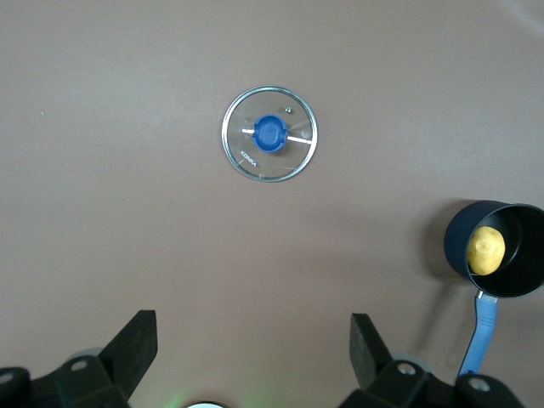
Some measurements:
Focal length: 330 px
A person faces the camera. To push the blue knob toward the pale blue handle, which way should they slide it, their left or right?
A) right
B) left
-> B
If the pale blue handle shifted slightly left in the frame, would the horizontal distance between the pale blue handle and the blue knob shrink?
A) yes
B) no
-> A
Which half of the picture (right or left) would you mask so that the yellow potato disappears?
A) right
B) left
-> A
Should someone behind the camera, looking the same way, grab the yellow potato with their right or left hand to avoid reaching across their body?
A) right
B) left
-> A
